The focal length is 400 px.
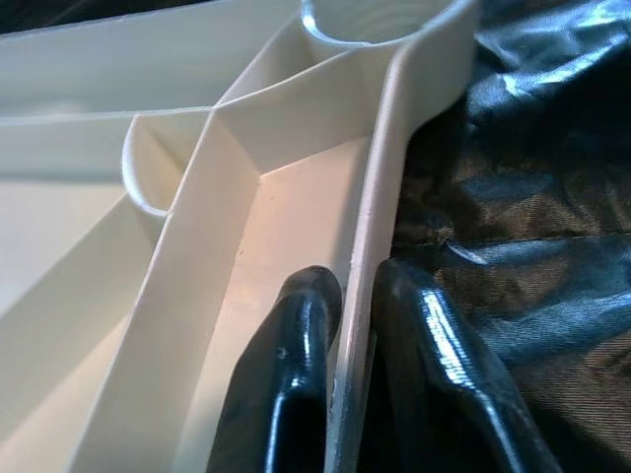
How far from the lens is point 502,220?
0.11 meters

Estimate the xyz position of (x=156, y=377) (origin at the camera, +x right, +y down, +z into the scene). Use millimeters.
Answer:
(-45, 40, 111)

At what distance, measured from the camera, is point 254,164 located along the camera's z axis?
0.16 metres

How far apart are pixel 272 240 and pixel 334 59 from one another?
0.215 feet

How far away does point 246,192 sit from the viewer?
15.4 centimetres

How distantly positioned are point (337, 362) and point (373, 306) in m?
0.01

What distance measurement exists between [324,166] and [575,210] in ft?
0.27

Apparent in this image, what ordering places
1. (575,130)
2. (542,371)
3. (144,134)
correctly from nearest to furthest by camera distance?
1. (542,371)
2. (575,130)
3. (144,134)

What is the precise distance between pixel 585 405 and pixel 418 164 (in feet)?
0.28

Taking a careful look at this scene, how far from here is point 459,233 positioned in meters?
0.12

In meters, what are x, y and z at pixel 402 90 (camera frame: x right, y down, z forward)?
(0.024, -0.042, 0.117)

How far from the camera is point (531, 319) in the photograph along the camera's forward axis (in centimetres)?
9.6

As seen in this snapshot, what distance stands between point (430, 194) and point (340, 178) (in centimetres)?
3.3

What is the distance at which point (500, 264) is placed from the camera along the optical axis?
0.351ft

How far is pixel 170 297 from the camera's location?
0.391ft

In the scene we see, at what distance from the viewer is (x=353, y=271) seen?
0.09 metres

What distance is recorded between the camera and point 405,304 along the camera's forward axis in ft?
0.24

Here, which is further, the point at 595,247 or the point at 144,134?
the point at 144,134

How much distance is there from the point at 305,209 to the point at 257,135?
0.03 meters

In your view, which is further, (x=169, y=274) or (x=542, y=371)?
(x=169, y=274)

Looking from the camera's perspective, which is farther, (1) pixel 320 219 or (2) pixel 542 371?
(1) pixel 320 219

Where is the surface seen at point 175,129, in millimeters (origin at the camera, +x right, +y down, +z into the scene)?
(-58, -43, 164)

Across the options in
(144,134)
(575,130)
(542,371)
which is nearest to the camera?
(542,371)
